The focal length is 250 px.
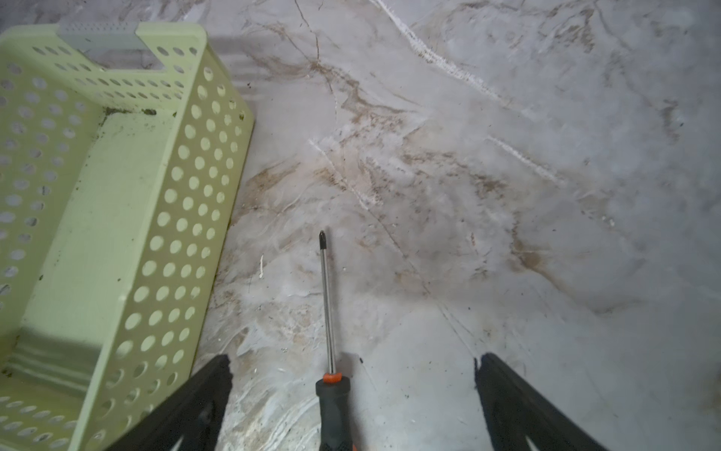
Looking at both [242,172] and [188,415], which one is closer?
[188,415]

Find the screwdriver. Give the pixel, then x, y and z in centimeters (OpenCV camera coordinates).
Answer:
(331, 406), at (-1.7, 11.5, 17.1)

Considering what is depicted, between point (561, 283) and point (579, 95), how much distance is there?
0.490ft

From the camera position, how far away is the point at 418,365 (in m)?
0.186

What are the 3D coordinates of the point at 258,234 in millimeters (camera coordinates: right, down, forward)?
(-88, 8, 229)

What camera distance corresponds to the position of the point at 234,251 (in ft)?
0.749

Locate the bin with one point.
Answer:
(175,233)

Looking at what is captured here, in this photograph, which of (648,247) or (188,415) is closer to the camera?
(188,415)

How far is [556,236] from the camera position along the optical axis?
7.51 inches

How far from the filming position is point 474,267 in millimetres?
195

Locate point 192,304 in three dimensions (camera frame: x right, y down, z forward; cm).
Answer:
(-12.9, 5.9, 19.9)

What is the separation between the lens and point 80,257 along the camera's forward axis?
250 millimetres

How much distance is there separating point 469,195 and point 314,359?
17.5 cm

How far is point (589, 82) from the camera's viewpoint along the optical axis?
212mm

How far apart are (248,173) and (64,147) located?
0.200 m

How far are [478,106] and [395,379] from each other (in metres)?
0.222

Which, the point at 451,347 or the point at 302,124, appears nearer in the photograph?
the point at 451,347

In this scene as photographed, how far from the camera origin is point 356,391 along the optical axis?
18.9cm

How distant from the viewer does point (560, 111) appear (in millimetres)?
211
